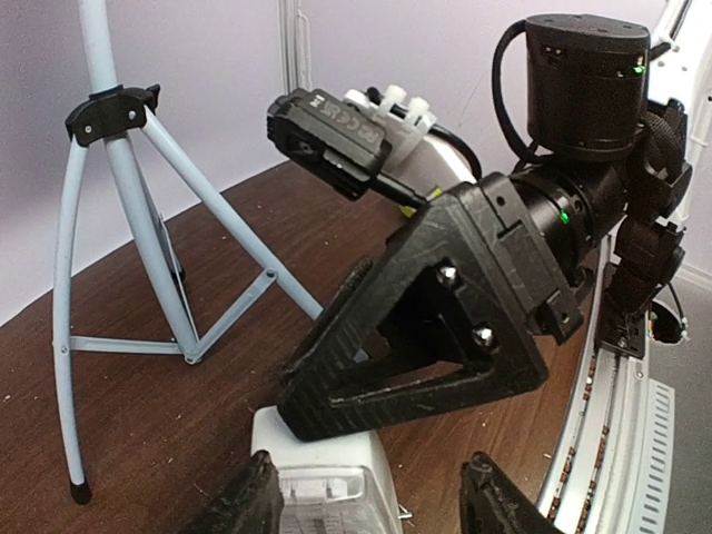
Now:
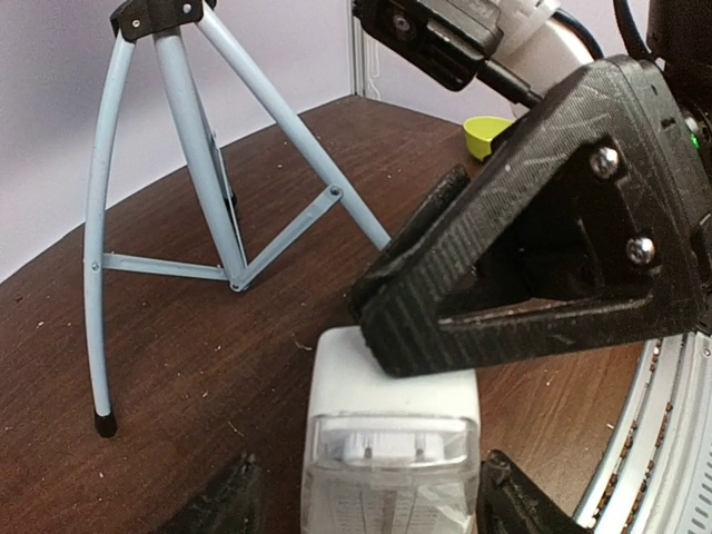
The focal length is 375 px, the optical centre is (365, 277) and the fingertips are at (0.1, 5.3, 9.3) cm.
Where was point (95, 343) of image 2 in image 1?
[67, 417]
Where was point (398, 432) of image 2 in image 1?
[311, 478]
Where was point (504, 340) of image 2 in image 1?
[379, 412]
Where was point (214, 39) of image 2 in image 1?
[157, 143]
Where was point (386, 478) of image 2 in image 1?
[308, 510]
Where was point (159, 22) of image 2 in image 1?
[108, 128]
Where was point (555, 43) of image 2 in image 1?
[432, 154]
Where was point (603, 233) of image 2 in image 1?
[456, 324]
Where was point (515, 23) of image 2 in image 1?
[400, 139]
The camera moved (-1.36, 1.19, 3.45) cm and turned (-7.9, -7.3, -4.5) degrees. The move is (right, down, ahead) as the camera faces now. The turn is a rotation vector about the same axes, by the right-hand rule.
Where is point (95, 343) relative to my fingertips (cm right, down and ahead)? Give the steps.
Match in image 1: (67, 417)
Lens distortion: too large to triangulate
Estimated depth ≈ 21.9 cm
Right of the camera ≈ -19.5 cm
Down from the camera ≈ 4.7 cm
From the fingertips = (right, down, depth) − fingertips = (-19.5, 4.7, 21.9) − (0.1, 5.3, 9.3) = (-19.6, -0.6, 12.6) cm
Between the fingers? no
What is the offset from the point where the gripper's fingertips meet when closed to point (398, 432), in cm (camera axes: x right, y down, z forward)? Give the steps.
Match in image 1: (311, 478)
Lens distortion: too large to triangulate
Estimated depth ≈ 7.3 cm
Right of the camera ≈ 0.7 cm
Down from the camera ≈ 3.2 cm
From the fingertips = (right, down, depth) − fingertips = (0.7, 3.2, 7.3) − (0.1, 5.3, 9.3) = (0.6, -2.1, -2.0) cm
Between the fingers? no
